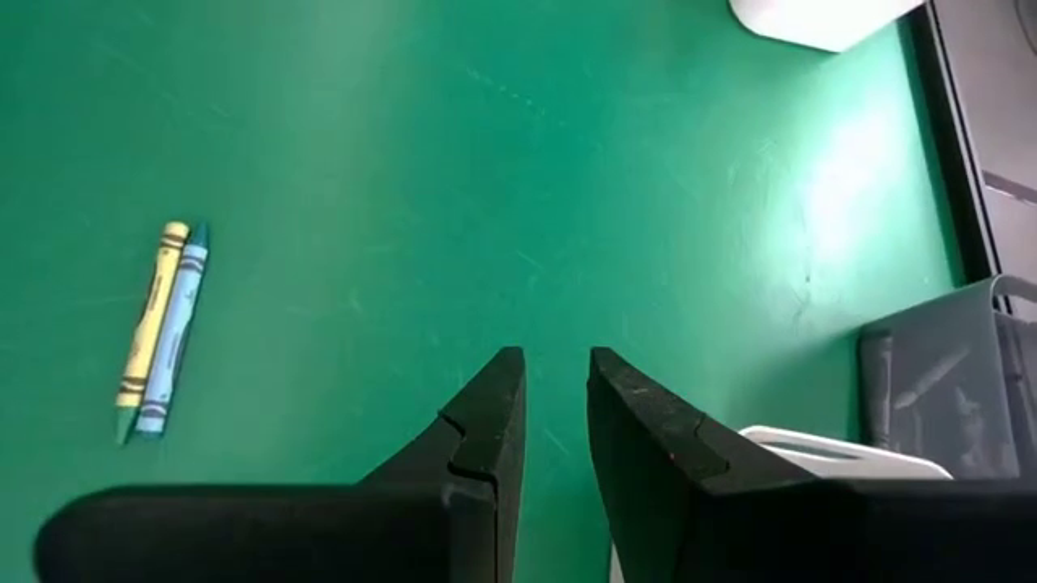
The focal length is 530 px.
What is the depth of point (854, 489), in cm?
3.7
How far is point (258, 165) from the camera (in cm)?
24.5
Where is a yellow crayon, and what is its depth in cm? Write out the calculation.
Pixel: (174, 234)
Edges: (116, 442), (179, 223)
Size in pixels = √((179 − 116)² + (442 − 223)²) = 228 px
True size ≈ 9.0 cm
Distance = focal length × true size / size in pixels = 530 × 9.0 / 228 = 20.9 cm
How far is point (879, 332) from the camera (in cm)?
33.4
